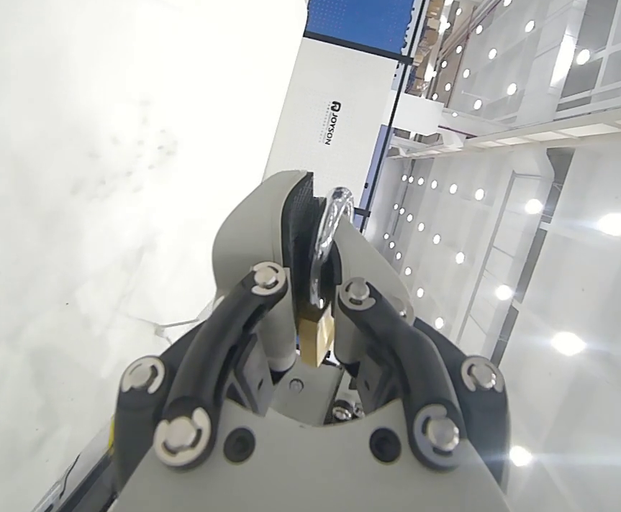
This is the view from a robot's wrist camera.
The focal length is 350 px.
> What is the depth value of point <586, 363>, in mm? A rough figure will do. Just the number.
4000
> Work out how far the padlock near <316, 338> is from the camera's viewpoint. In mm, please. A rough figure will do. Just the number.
127
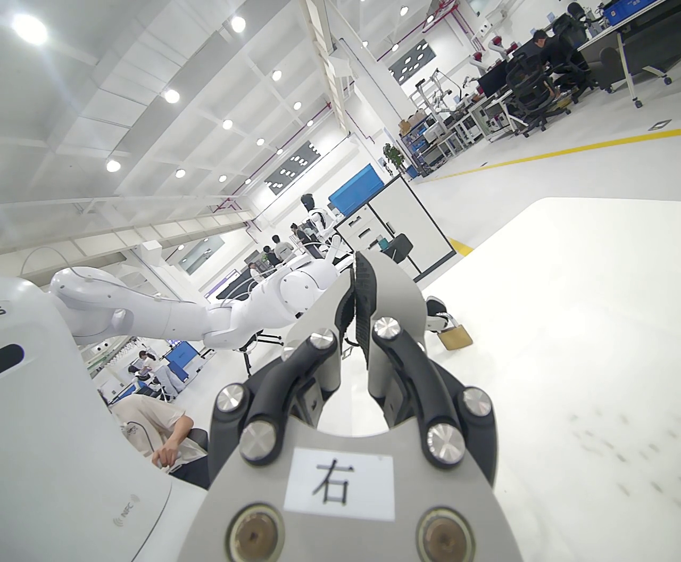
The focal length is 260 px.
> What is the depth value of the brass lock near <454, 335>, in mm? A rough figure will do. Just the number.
392
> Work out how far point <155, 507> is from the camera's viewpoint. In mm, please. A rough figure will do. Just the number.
295
